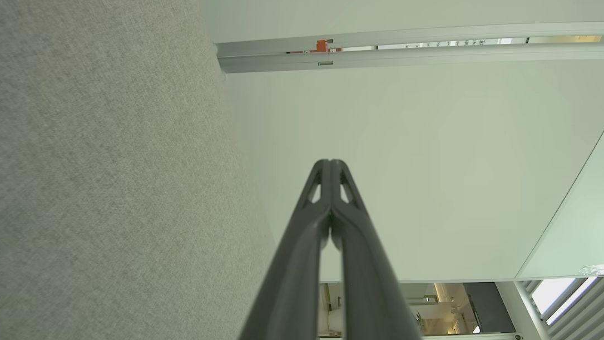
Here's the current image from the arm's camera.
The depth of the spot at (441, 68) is 22.9 in.
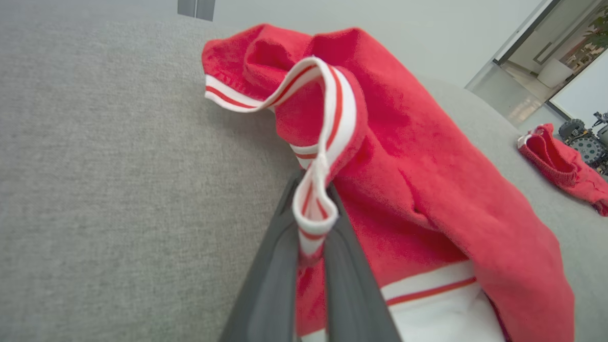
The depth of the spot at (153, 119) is 6.0 in.
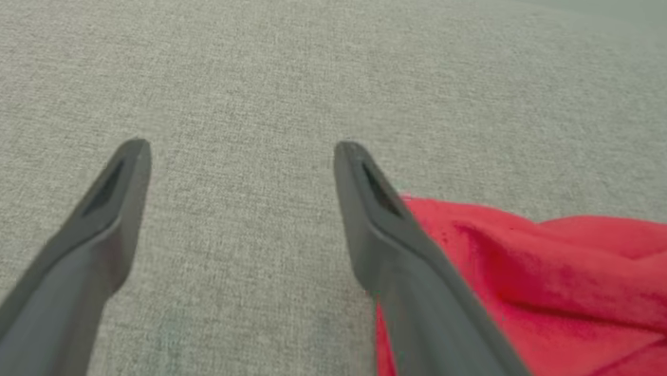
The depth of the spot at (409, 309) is 3.1 in.
